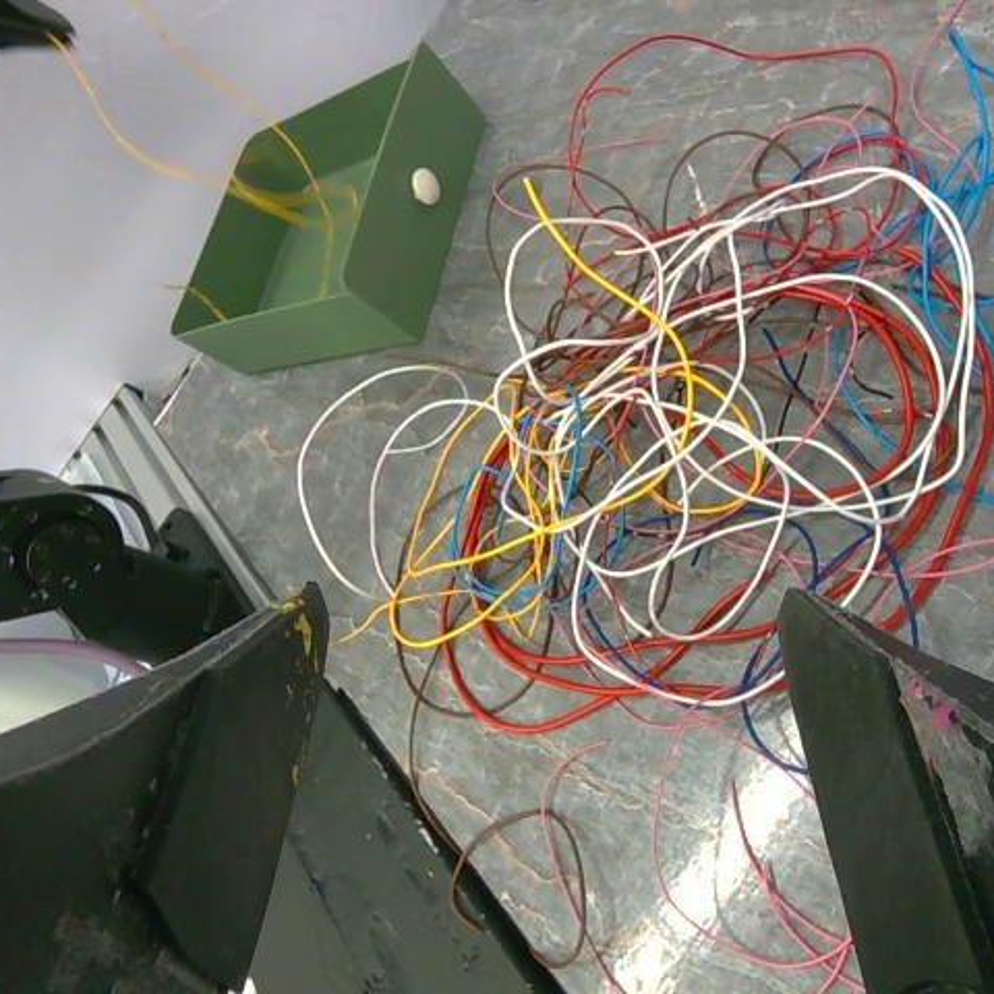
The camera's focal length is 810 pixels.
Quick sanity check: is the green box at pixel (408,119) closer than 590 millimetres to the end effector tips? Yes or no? Yes
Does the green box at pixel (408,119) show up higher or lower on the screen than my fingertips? Higher
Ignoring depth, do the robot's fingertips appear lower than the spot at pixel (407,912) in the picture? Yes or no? No
